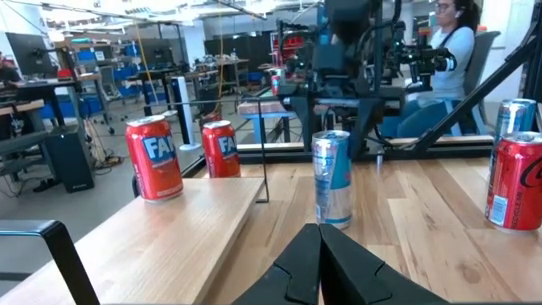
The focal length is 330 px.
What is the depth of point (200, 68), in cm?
389.3
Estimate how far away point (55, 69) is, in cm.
364.5
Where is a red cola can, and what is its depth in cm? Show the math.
Pixel: (218, 133)
Endpoints: (205, 152), (236, 147)
Size in pixels = √((236 − 205)² + (152 − 147)²) = 31 px
Actual size ≈ 6.2 cm
Depth = focal length × actual size / size in pixels = 330 × 6.2 / 31 = 66.0 cm
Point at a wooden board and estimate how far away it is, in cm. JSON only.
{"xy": [153, 253], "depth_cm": 36.4}
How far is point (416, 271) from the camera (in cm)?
36.8
